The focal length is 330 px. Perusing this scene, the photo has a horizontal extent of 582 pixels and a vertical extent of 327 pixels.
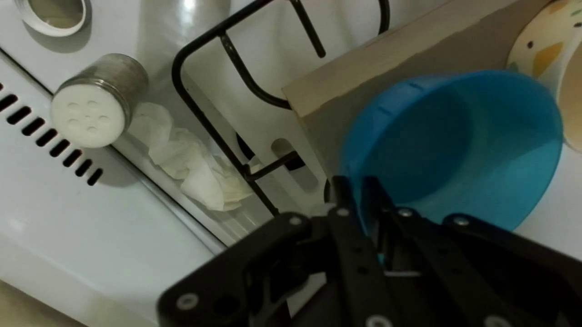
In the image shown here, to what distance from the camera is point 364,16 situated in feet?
0.93

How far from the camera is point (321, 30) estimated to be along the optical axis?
0.28 m

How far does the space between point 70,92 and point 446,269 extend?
0.21 meters

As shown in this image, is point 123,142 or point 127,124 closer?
point 127,124

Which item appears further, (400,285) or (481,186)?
(481,186)

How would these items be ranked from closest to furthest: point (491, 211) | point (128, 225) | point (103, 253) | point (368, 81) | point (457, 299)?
point (457, 299) → point (368, 81) → point (491, 211) → point (103, 253) → point (128, 225)

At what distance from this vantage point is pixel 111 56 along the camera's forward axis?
0.820 feet

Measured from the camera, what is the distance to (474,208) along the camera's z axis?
217 mm

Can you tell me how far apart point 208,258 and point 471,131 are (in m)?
0.28

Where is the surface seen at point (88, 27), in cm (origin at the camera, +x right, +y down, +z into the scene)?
(-15.4, -10.4, 25.1)

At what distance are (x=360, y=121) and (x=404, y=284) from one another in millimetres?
112

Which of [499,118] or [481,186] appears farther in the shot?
[481,186]

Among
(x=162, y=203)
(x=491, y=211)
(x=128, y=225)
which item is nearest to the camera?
(x=491, y=211)

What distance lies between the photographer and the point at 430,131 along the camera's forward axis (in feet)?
0.71

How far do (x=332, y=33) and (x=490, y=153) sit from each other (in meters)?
0.16

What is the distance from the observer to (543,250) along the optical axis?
4.11 inches

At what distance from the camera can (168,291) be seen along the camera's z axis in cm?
8.7

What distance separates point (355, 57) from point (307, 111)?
0.07 metres

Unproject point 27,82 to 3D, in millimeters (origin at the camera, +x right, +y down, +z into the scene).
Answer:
(-200, -62, 252)

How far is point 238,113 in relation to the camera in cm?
30.0

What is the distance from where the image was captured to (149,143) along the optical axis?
29.7 cm

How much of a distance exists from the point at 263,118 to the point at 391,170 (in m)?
0.13

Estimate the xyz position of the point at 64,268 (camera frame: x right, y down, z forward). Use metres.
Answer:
(-0.157, 0.071, 0.229)
